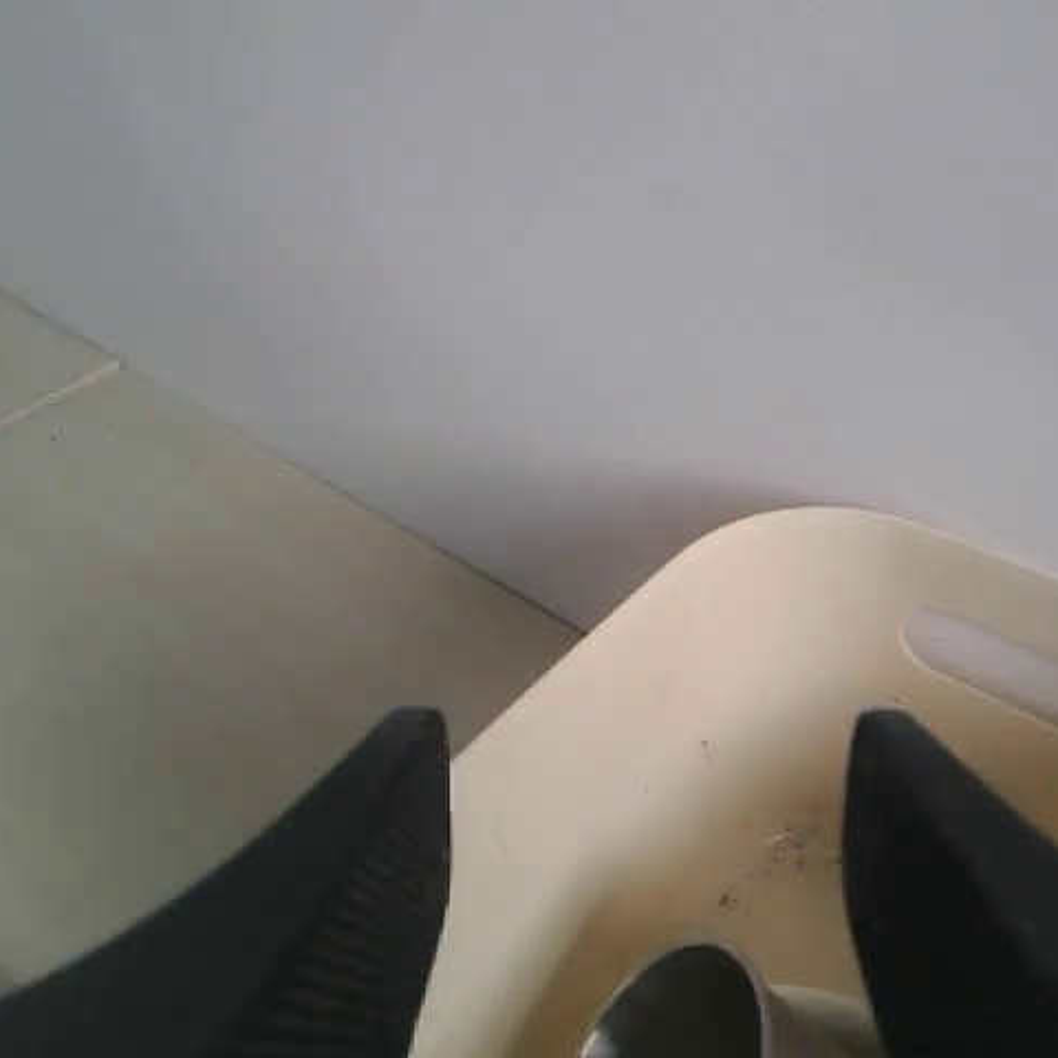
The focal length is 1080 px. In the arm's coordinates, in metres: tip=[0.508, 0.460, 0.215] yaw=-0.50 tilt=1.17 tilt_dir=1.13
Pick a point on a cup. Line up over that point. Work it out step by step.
Cup: pixel (682, 1003)
Where the gripper would land: below the picture
Gap right in the picture ~ -0.012 m
Gap up in the picture ~ 0.045 m
Picture right, in the arm's axes = (cos(yaw), sin(yaw)) = (cos(-0.50), sin(-0.50)) = (0.878, -0.479)
Picture up, in the arm's axes = (-sin(yaw), cos(yaw)) = (0.479, 0.878)
Move = gap right * picture right + gap up * picture up = -0.012 * (0.878, -0.479) + 0.045 * (0.479, 0.878) = (0.011, 0.045) m
Goal = tip + move = (0.508, 0.460) + (0.011, 0.045) = (0.519, 0.505) m
Length of the move = sqrt(0.011**2 + 0.045**2) = 0.046 m
Lined up before moving (within 0.02 m)? 0.046 >= 0.02, so no
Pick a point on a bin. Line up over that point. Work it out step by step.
Bin: pixel (715, 728)
Where the gripper would land: below the picture
Gap right in the picture ~ 0.000 m
Gap up in the picture ~ 0.132 m
Picture right, in the arm's axes = (cos(yaw), sin(yaw)) = (cos(-0.50), sin(-0.50)) = (0.878, -0.479)
Picture up, in the arm's axes = (-sin(yaw), cos(yaw)) = (0.479, 0.878)
Move = gap right * picture right + gap up * picture up = 0.000 * (0.878, -0.479) + 0.132 * (0.479, 0.878) = (0.063, 0.116) m
Goal = tip + move = (0.508, 0.460) + (0.063, 0.116) = (0.571, 0.576) m
Length of the move = sqrt(0.063**2 + 0.116**2) = 0.132 m
Lined up before moving (within 0.02 m)? 0.132 >= 0.02, so no
